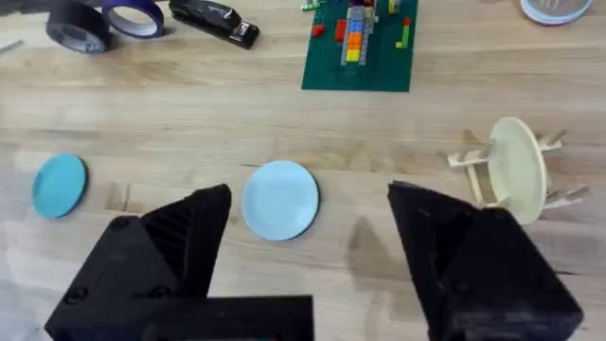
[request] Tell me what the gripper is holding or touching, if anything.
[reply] Nothing; it is open and empty.
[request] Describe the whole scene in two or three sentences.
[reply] A black gripper is open above a light wooden table with a pale blue plate, a teal plate and a cream plate standing in a small wooden rack. At the top are rolls of tape, a black stapler and a green building-brick baseplate with colourful bricks on it. Part of another round item shows in the top right corner.
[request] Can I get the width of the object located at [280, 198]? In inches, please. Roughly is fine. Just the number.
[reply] 5
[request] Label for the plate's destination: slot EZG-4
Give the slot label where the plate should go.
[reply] EZG-4
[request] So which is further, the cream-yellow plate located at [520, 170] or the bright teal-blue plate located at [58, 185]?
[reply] bright teal-blue plate
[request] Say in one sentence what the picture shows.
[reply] The picture shows an open black gripper over a wooden tabletop with small plates, a wooden rack, tape rolls, a stapler and toy bricks.
